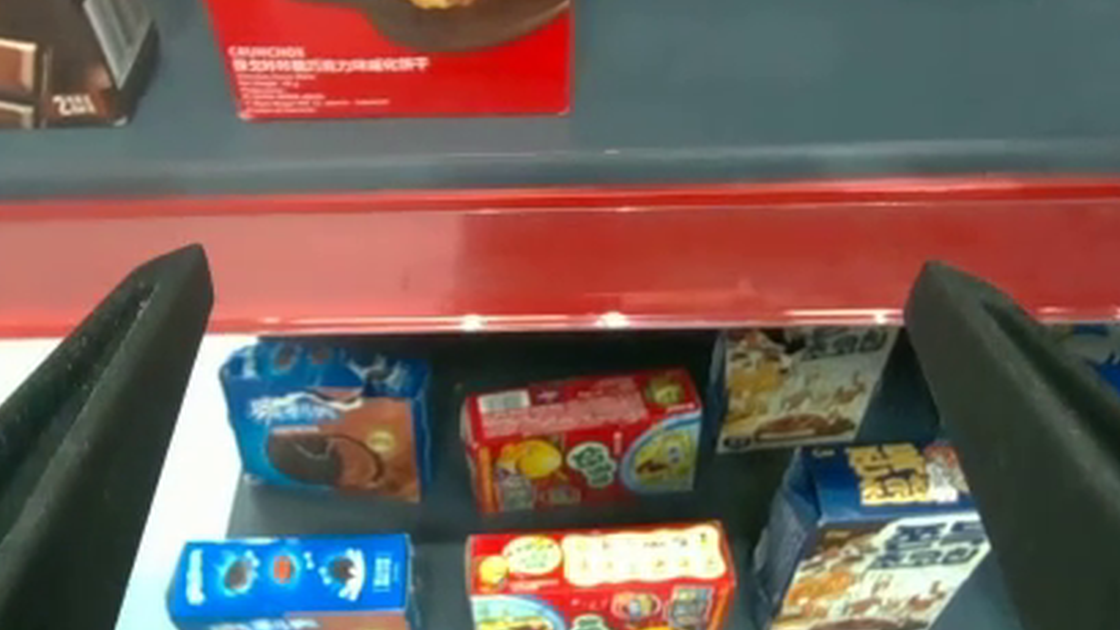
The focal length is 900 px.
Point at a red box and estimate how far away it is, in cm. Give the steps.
Location: (625, 587)
Opposite edges: (473, 599), (733, 584)
Size in pixels = sqrt((733 - 473)^2 + (599 - 584)^2) = 260 px
Actual size ≈ 14.4 cm
Distance from the camera = focal length * actual size / size in pixels = 900 * 14.4 / 260 = 49.8 cm
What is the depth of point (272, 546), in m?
0.51
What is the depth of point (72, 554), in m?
0.09
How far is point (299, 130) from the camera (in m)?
0.25
